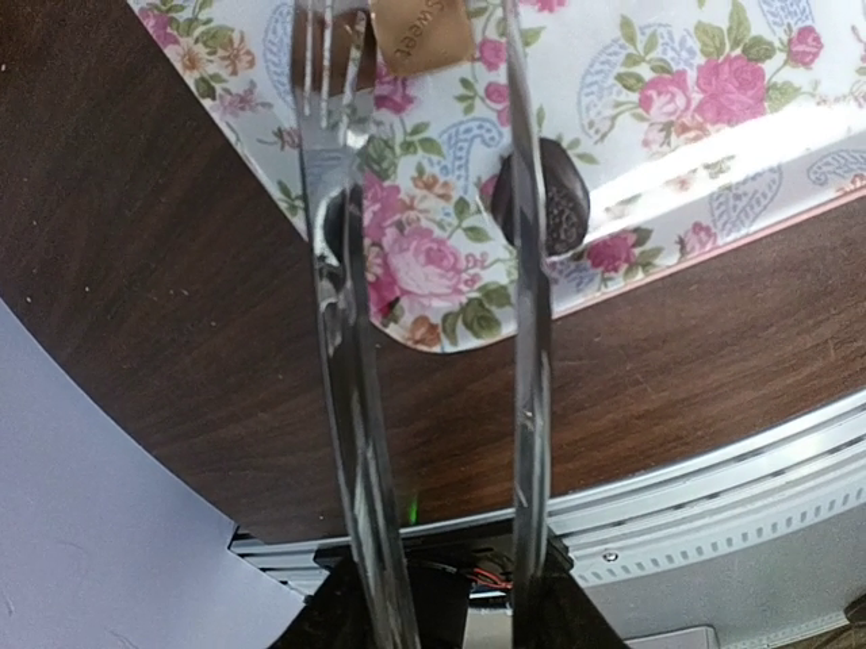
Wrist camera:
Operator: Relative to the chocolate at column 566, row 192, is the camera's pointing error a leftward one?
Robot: yes
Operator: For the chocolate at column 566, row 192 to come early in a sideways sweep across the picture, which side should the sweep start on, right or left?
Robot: right
